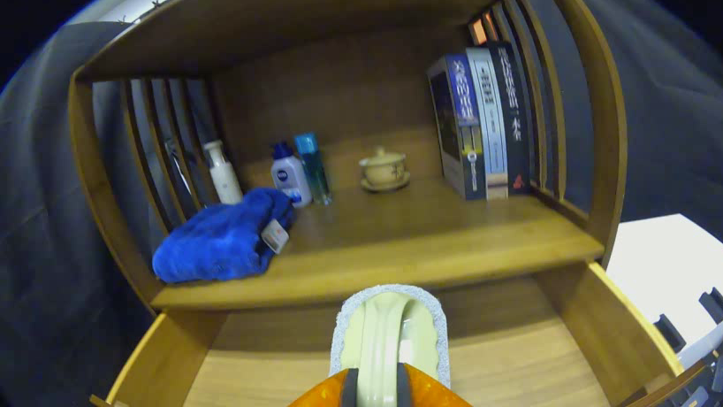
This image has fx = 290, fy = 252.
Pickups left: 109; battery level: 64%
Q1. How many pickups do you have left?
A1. 109 pickups

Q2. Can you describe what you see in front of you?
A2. I see a wooden cabinet with a shelf holding a folded blue cloth, some bottles, a small lidded cup and a few upright books. Below the shelf is an open drawer, and in front of it my gripper is holding a pale green object with a fuzzy light grey edge. Dark fabric hangs behind the cabinet.

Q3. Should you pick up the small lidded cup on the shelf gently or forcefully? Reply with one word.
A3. Gently

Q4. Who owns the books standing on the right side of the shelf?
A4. I can't tell from the image who owns them.

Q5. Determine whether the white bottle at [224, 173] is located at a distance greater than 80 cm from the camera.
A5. no

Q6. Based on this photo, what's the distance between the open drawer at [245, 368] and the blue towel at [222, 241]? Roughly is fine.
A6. 19 cm

